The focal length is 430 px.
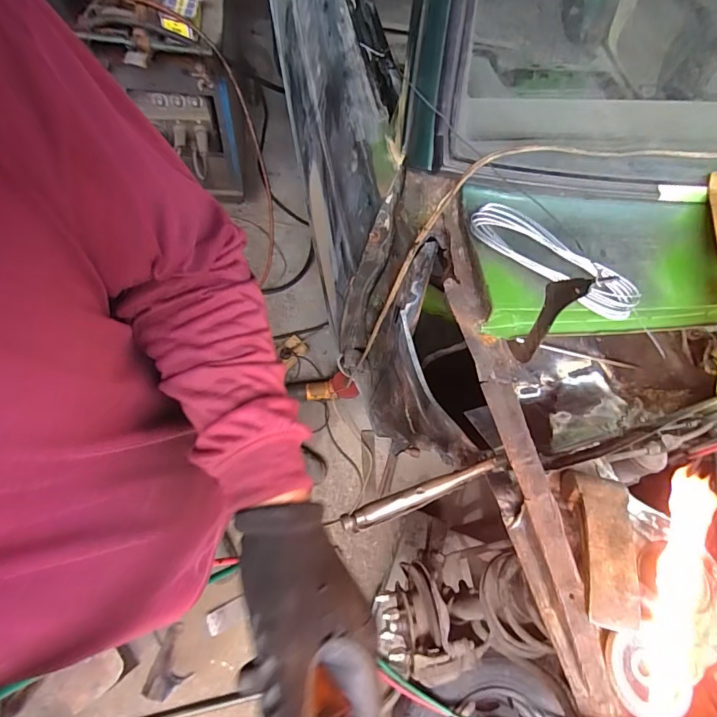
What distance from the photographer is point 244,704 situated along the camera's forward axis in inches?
47.28

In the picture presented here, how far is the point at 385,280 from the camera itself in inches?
27.10

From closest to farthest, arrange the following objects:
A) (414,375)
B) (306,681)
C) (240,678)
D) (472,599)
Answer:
(306,681)
(240,678)
(414,375)
(472,599)

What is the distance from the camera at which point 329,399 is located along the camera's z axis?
147.2cm

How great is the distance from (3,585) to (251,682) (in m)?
0.17

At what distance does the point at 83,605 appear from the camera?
0.31 meters

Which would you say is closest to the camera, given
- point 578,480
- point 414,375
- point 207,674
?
point 578,480

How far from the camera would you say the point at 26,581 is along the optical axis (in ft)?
0.85

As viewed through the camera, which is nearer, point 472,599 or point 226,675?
point 472,599

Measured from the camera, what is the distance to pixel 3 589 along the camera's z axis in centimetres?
24.8

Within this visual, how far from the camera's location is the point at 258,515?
11.23 inches

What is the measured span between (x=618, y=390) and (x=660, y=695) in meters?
0.36

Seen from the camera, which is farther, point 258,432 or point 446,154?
point 446,154

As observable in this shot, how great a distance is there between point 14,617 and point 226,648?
3.983 ft

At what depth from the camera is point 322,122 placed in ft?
2.47

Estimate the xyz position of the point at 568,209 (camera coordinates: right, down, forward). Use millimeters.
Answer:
(260, -184, 529)

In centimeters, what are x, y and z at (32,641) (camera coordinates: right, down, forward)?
(-21.3, 18.5, 28.6)

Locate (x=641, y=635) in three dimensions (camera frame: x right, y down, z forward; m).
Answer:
(0.282, 0.275, 0.424)

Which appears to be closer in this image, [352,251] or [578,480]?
[578,480]

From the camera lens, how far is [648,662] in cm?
41.2

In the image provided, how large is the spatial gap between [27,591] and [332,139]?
2.195 feet

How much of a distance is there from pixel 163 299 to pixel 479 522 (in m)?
1.36

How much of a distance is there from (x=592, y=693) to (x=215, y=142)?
5.231 ft
